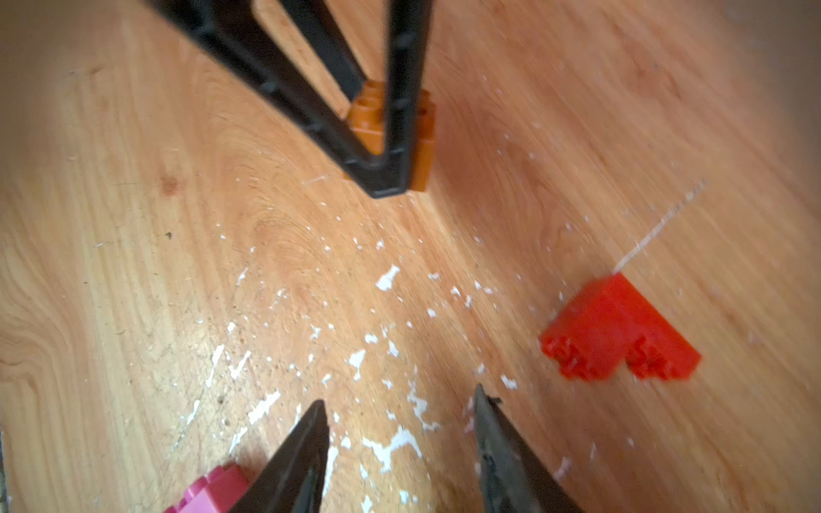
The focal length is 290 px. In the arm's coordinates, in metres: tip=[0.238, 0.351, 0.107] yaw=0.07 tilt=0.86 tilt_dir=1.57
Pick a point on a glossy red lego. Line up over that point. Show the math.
Glossy red lego: at (608, 328)
Where the gripper would land: (391, 396)
Offset right in the picture ≈ 0.128 m
Offset up in the picture ≈ 0.036 m
Picture right, in the arm's axes = (cos(yaw), sin(yaw)) = (cos(0.07), sin(0.07)) = (0.998, 0.070)
Picture up, in the arm's axes = (-sin(yaw), cos(yaw)) = (-0.070, 0.998)
Move = offset right × picture right + offset up × picture up = 0.128 × (0.998, 0.070) + 0.036 × (-0.070, 0.998) = (0.125, 0.045) m
Goal = tip + move = (0.238, 0.351) + (0.125, 0.045) = (0.363, 0.396) m
Length of the move = √(0.125² + 0.045²) = 0.133 m
Already lined up (within 0.02 m)? 0.133 ≥ 0.02, so no
